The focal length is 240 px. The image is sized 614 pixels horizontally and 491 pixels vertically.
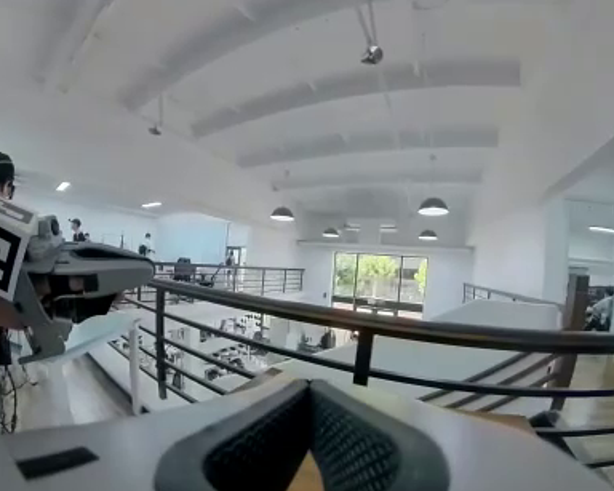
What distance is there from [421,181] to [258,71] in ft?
13.218

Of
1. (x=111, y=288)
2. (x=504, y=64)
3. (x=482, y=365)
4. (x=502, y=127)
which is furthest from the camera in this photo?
(x=502, y=127)

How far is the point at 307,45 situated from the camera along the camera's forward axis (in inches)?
94.27

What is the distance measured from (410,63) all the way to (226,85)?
8.334 ft

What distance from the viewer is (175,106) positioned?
3.572 m

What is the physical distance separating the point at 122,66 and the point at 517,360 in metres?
5.547

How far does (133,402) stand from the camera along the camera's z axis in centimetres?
128.2

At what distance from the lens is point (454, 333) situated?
0.721m

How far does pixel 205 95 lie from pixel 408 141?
3.561 meters

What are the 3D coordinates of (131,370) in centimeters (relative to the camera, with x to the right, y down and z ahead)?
(-117.3, 81.4, 129.7)

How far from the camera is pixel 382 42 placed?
7.256 ft

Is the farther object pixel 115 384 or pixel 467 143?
pixel 467 143

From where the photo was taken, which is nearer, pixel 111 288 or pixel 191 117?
pixel 111 288

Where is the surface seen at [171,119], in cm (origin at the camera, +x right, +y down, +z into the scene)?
(-252.3, -237.2, 394.4)

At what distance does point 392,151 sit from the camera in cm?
423.5

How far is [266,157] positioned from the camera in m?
5.219

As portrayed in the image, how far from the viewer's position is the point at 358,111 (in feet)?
11.798

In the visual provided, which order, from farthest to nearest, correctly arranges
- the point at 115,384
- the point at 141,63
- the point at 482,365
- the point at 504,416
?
the point at 141,63
the point at 482,365
the point at 115,384
the point at 504,416

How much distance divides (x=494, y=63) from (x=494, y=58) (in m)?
0.085

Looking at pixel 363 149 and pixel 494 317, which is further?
pixel 363 149

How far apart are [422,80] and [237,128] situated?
10.839 ft

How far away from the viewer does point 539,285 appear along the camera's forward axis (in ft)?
7.481

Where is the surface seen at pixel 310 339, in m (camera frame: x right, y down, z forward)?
(0.126, 3.255, 7.973)
